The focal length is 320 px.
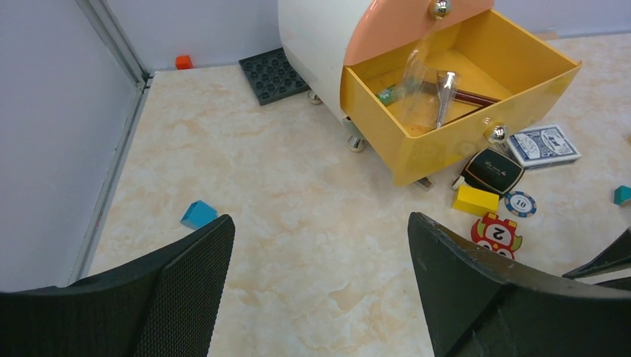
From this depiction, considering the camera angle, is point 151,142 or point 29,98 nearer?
point 29,98

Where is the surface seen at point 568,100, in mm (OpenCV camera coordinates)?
(421, -132, 539)

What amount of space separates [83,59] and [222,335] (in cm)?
49.4

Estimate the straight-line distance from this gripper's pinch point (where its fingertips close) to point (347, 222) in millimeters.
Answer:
287

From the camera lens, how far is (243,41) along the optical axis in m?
0.627

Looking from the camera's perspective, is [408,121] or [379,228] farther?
[379,228]

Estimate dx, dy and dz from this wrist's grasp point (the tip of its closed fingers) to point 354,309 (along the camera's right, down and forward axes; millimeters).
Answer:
(39, 131, 221)

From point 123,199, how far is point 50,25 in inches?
10.70

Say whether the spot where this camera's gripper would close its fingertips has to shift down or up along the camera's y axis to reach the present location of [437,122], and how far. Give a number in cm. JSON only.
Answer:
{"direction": "up", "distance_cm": 8.5}

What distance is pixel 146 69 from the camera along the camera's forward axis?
2.160ft

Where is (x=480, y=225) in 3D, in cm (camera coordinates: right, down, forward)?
(20.0, 5.9, 40.1)

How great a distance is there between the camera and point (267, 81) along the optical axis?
58.9 cm

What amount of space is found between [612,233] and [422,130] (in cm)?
28.4

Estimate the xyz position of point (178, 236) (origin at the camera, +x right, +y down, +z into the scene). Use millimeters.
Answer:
(-192, 78, 430)

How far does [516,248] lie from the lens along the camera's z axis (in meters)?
0.382

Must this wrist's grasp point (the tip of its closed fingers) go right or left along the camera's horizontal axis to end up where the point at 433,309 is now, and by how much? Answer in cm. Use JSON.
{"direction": "right", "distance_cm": 4.1}

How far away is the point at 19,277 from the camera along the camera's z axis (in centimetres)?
38.4

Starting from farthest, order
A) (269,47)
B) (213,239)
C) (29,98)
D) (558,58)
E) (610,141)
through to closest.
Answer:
(269,47) → (610,141) → (29,98) → (558,58) → (213,239)

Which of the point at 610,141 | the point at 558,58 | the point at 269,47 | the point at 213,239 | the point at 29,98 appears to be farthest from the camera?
the point at 269,47

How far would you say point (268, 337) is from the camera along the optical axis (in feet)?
1.171

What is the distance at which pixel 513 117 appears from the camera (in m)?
0.343

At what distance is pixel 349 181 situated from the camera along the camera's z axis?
1.534ft

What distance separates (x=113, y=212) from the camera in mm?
455

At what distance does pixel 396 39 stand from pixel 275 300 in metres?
0.325

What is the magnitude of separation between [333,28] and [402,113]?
0.131m

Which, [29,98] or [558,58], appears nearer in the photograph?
[558,58]

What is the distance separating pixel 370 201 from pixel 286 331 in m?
0.196
